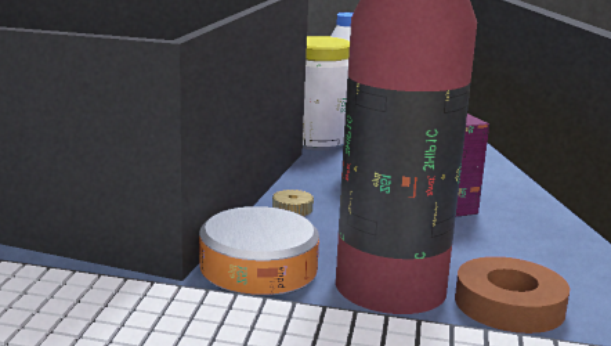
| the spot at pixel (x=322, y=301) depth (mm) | 548 |
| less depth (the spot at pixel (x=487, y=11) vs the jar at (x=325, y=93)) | jar at (x=325, y=93) |
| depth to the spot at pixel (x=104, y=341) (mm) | 455 |
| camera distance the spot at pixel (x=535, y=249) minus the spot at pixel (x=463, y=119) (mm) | 131 |
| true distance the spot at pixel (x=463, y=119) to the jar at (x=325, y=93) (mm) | 321 |
